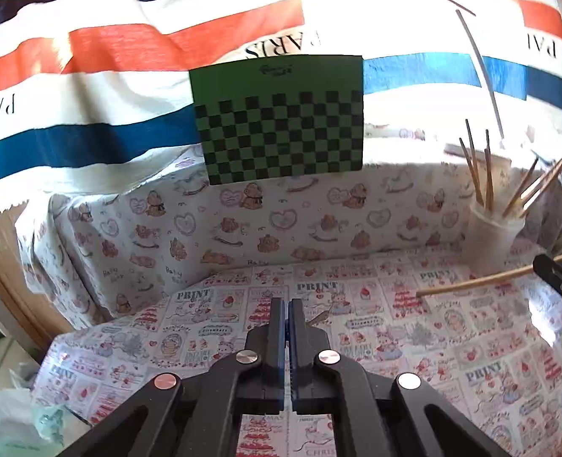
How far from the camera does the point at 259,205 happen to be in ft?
1.065

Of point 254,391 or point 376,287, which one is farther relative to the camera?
point 376,287

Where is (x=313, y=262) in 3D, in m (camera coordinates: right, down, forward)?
(0.047, 0.049, 0.374)

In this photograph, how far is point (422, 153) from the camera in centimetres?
32.5

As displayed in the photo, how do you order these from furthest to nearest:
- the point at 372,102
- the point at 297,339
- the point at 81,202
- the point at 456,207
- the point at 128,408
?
the point at 372,102, the point at 456,207, the point at 81,202, the point at 297,339, the point at 128,408

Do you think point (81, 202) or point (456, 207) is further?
point (456, 207)

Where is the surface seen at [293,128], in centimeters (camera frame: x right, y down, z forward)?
(1.3, -10.3, 25.1)

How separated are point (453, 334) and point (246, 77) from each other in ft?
1.168

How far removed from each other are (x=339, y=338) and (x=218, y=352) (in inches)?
5.27

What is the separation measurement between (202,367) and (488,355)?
12.76 inches

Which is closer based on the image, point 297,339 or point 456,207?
point 297,339

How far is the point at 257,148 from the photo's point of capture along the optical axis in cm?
26.3

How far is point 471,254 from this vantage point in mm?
318

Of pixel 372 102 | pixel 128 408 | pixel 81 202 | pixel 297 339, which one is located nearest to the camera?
pixel 128 408

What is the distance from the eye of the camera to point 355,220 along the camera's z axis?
0.345m

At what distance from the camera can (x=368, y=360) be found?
232 mm

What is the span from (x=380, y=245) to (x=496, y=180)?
23.3 centimetres

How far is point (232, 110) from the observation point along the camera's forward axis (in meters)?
0.237

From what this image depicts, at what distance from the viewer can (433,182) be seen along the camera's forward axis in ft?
1.033

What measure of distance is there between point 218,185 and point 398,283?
0.265 m

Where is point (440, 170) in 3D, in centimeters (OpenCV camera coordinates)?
(22.0, -8.2, 30.6)

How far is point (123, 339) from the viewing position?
0.277 m

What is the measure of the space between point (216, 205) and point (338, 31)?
0.328 meters
